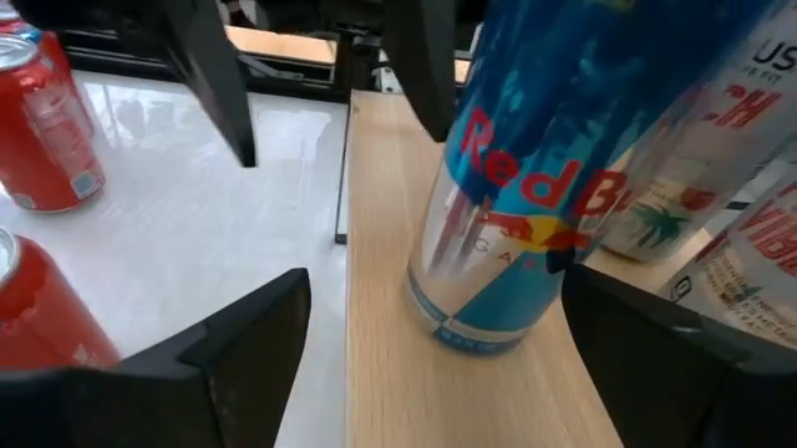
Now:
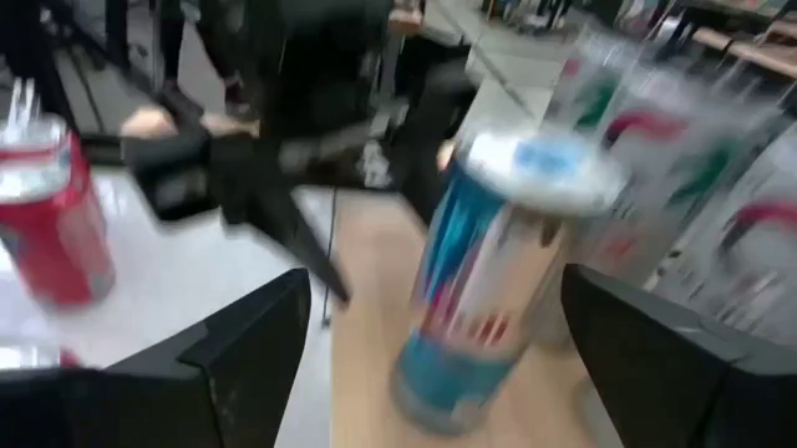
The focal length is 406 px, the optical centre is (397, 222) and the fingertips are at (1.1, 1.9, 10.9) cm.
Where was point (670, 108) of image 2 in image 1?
out of view
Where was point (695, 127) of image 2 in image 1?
out of view
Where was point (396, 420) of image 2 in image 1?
[411, 334]
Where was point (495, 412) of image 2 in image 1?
[533, 335]
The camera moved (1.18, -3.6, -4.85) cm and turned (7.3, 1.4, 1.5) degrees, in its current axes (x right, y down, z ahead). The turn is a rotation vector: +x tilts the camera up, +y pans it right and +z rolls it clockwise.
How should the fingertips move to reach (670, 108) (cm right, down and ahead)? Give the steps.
In image 1: out of view, so can't triangulate
Estimated depth ≈ 15.3 cm
Right of the camera = (x - centre x) * depth / focal length = (670 - 397) * 15.3 / 406 = 10.3 cm
Down from the camera = (y - centre y) * depth / focal length = (108 - 222) * 15.3 / 406 = -4.3 cm
From the fingertips = (right, down, depth) - fingertips = (10.3, -4.3, 15.3) - (1.1, 1.9, 10.9) = (9.2, -6.2, 4.4) cm
Between the fingers? no
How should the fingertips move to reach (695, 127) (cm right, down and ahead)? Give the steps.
In image 1: out of view, so can't triangulate
Estimated depth ≈ 15.0 cm
Right of the camera ≈ 11.2 cm
Down from the camera ≈ -3.5 cm
From the fingertips = (right, down, depth) - fingertips = (11.2, -3.5, 15.0) - (1.1, 1.9, 10.9) = (10.1, -5.4, 4.1) cm
Between the fingers? no
